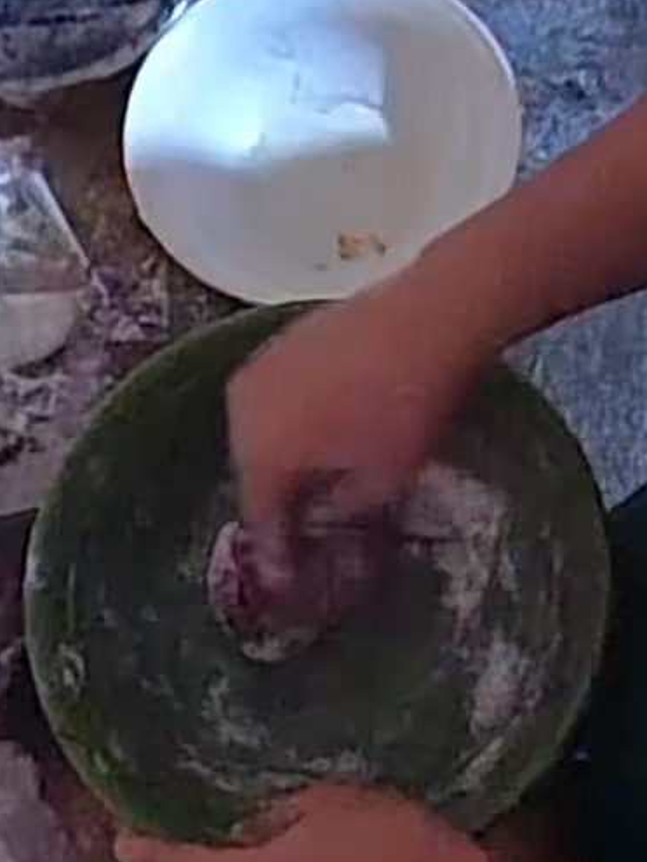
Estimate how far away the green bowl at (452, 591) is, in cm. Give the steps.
Edges: (25, 573), (609, 573)
Real span ≈ 26.4 cm
Apparent span = 609 - 25 = 584 px
Focal length ≈ 1330 px
Depth = focal length × real span / apparent span = 1330 × 26.4 / 584 = 60.1 cm
